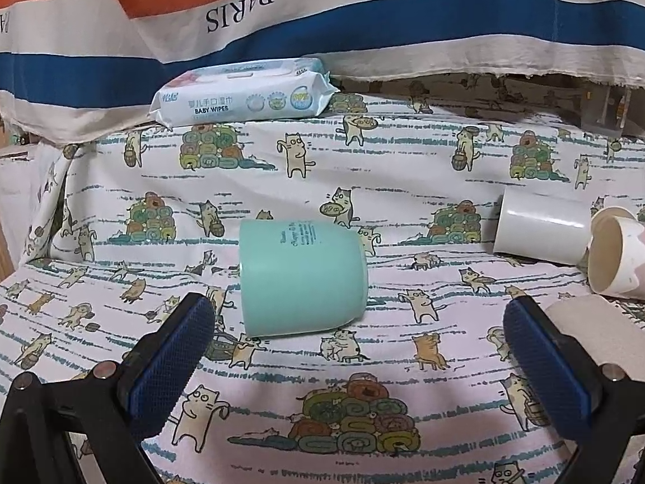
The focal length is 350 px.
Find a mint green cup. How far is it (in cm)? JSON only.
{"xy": [303, 273], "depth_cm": 22.7}
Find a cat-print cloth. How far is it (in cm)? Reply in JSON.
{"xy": [400, 428], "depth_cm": 17.4}
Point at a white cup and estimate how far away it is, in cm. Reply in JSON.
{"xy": [540, 228], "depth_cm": 34.8}
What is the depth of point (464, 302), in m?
0.301
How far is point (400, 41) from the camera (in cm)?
40.6
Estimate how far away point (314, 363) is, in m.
0.228
